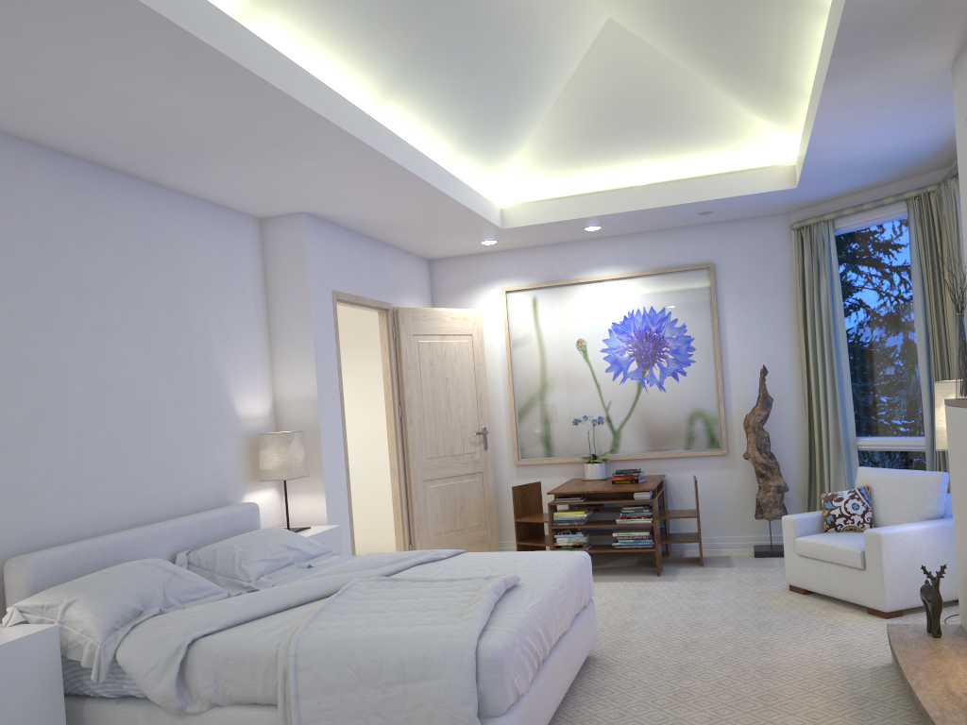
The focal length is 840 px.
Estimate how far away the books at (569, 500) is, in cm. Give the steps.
Endpoints: (554, 500), (585, 498)
Real size ~ 21.9 cm
Apparent size = sqrt((585 - 554)**2 + (500 - 498)**2) = 31 px
Depth = focal length * real size / apparent size = 840 * 21.9 / 31 = 593.4 cm
